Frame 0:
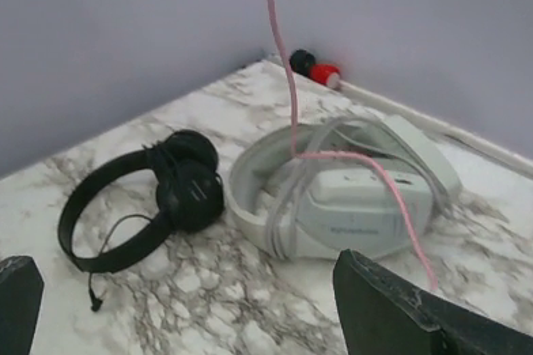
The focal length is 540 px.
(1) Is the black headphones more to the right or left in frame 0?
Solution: left
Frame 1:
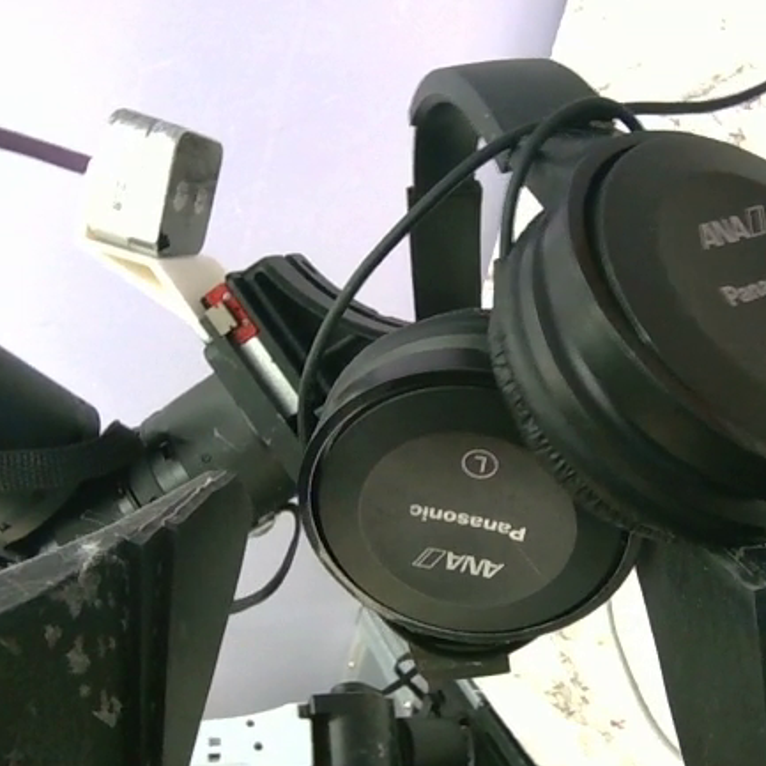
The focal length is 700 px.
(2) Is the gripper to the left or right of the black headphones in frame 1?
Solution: left
